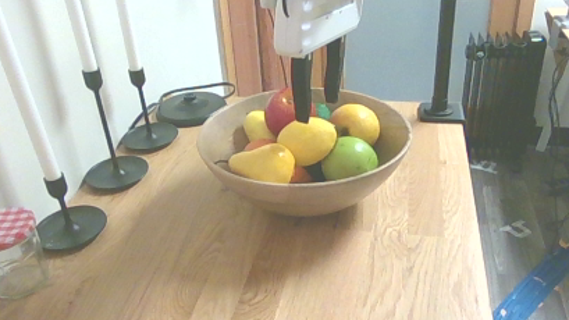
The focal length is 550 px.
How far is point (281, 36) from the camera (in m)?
0.640
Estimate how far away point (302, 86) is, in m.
0.703
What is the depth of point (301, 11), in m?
0.624
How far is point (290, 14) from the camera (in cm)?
62.8
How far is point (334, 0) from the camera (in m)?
0.705
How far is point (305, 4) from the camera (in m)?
0.628
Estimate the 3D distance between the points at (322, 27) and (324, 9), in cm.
2.4
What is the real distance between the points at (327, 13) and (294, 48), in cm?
8.5
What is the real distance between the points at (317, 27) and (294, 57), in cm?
4.7
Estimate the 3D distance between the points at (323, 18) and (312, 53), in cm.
4.4
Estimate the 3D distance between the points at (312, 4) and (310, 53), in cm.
6.4
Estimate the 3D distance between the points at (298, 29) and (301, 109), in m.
0.126
